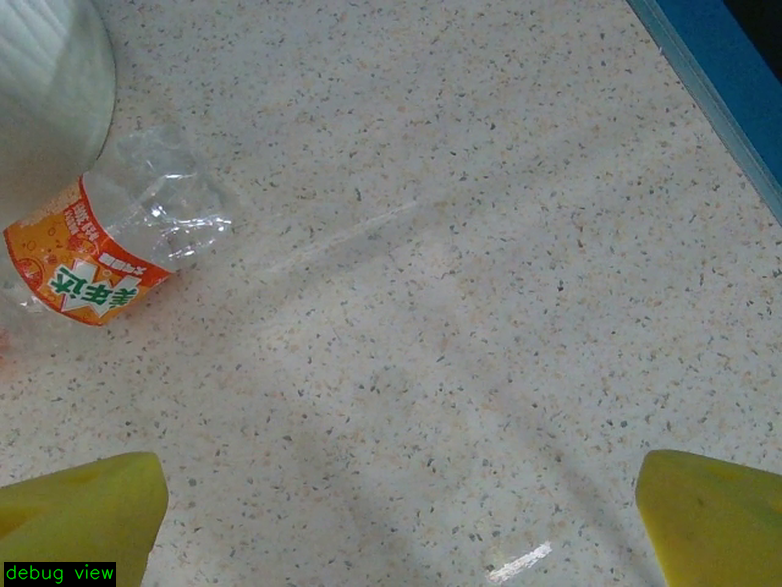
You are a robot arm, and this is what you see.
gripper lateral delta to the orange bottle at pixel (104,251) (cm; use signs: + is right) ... -12.2
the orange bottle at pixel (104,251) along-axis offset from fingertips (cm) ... 11.7
